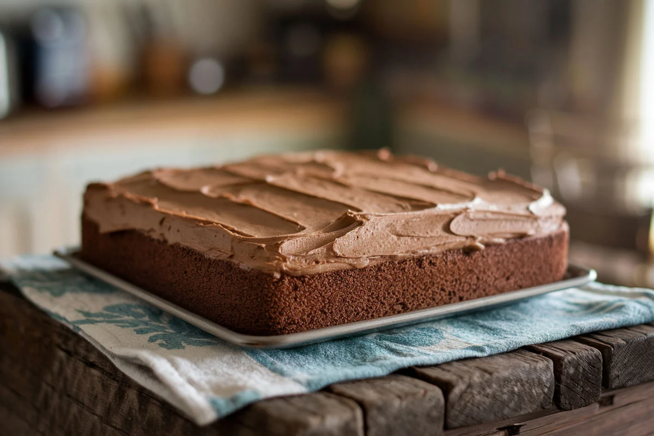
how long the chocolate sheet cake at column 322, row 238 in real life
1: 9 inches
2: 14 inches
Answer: 2
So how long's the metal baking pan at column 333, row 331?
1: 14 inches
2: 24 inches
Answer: 1
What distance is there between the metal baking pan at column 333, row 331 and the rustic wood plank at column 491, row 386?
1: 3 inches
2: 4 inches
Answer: 2
